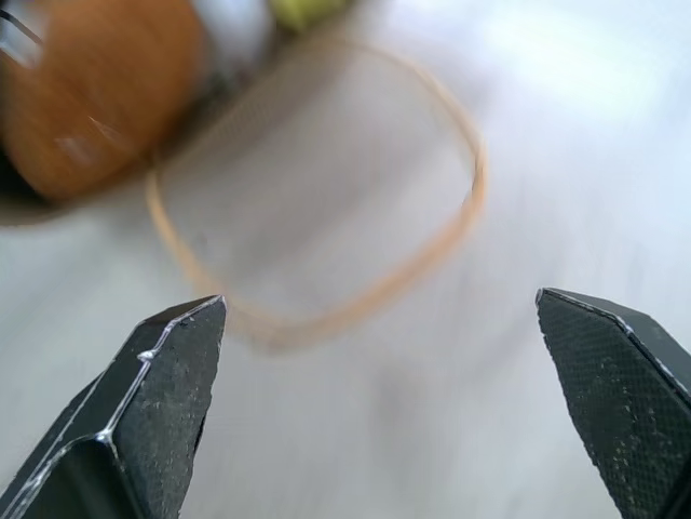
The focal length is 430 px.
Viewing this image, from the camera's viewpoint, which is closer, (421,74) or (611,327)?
(611,327)

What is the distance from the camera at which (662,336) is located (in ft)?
0.228

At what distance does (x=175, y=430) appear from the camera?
0.072m

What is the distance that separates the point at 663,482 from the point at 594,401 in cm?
1.8

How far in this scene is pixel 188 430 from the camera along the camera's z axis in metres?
0.077

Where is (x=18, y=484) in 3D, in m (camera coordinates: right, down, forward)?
(-0.041, 0.029, 0.054)

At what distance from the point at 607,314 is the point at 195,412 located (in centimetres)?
7.9

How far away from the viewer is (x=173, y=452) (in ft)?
0.230

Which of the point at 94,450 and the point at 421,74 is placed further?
the point at 421,74

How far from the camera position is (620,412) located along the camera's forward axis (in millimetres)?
71

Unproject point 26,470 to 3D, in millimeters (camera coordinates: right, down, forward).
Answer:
(-40, 27, 54)

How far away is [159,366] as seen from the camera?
0.222 feet

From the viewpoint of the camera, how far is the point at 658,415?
0.206 feet

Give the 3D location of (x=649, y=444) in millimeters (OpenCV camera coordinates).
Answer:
(48, 29, 65)

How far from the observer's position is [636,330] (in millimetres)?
71

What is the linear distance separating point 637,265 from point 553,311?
0.279 feet

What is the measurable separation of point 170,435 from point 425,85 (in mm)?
215

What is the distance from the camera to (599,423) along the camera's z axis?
0.255 ft
